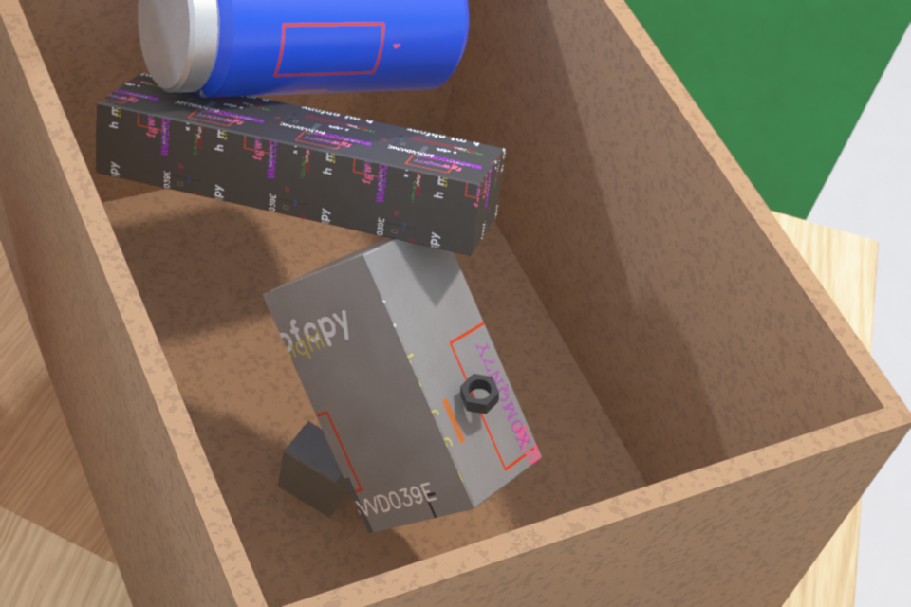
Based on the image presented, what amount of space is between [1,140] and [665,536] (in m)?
0.407

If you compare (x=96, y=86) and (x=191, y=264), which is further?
(x=191, y=264)

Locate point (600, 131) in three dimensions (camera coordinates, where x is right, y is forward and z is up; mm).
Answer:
(77, 847, 92)

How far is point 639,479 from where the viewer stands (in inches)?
35.37

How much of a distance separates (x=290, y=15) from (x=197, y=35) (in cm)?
4.7

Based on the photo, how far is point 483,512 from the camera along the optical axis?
868mm

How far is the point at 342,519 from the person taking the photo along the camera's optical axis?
0.851 metres

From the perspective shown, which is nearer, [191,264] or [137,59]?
[137,59]

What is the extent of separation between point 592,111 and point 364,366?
202 mm

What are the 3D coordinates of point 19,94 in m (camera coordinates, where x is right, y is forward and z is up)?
(-0.203, 0.739, 0.097)

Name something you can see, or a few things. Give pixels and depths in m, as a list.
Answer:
- box (302, 163): 0.743 m

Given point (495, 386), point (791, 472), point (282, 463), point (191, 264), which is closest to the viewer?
point (791, 472)

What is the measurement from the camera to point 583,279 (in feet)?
2.976

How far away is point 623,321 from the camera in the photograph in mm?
875

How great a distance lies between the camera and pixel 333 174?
0.741 m

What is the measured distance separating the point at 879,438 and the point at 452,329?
0.205 m

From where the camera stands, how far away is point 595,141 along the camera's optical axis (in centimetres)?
85.5

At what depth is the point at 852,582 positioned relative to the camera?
884mm
